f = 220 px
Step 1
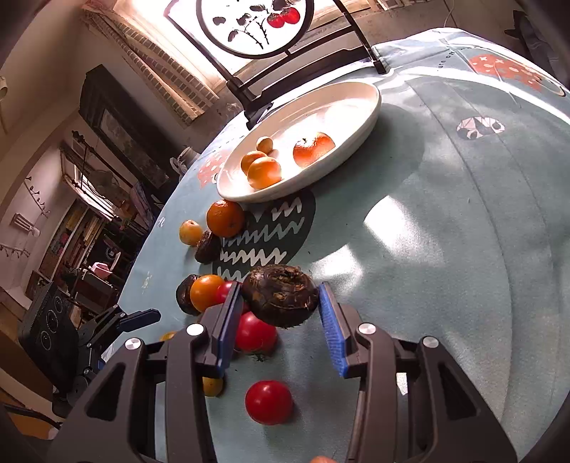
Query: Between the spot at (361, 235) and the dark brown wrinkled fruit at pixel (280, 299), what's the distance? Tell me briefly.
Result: About 7.8 centimetres, straight-line.
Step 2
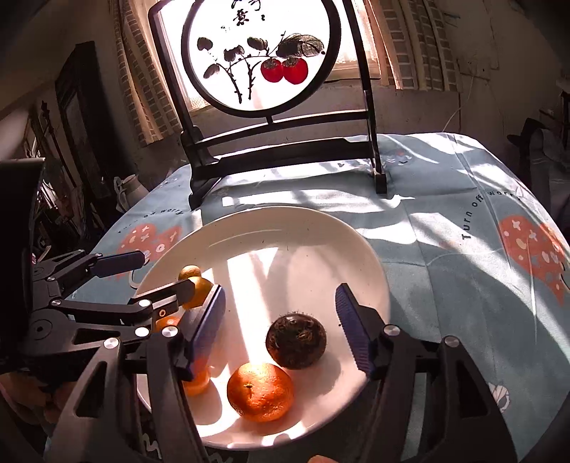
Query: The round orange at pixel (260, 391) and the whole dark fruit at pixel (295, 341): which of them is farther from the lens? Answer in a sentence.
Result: The farther one is the whole dark fruit.
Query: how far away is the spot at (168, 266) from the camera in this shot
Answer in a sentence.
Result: It's roughly 24.8 centimetres from the lens.
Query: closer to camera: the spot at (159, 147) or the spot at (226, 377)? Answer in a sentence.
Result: The spot at (226, 377) sits closer.
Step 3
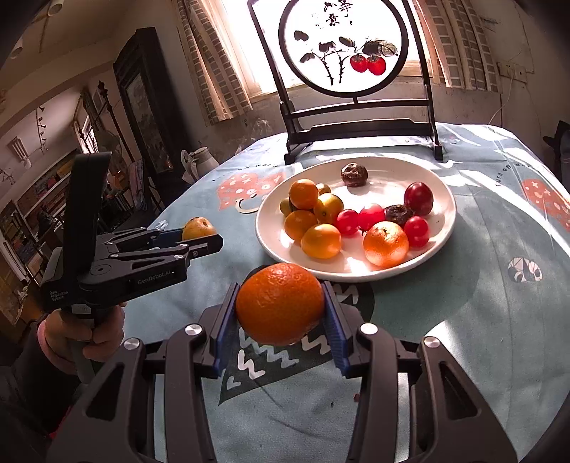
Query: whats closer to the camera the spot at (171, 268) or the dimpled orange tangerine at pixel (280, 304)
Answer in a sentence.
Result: That would be the dimpled orange tangerine at pixel (280, 304).
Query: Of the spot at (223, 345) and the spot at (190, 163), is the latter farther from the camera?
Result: Yes.
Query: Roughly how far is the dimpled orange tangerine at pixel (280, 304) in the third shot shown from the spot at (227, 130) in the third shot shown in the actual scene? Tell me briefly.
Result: 149.8 centimetres
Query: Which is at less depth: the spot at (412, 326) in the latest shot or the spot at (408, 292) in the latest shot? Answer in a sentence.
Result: Pretty sure it's the spot at (412, 326) in the latest shot.
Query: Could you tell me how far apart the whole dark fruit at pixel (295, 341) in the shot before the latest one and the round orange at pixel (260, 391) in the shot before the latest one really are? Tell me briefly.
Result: Around 4.7 centimetres.
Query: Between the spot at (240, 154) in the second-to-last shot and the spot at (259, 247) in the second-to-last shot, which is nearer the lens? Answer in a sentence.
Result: The closer one is the spot at (259, 247) in the second-to-last shot.
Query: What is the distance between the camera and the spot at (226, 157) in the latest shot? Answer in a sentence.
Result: The spot at (226, 157) in the latest shot sits about 147.4 centimetres away.
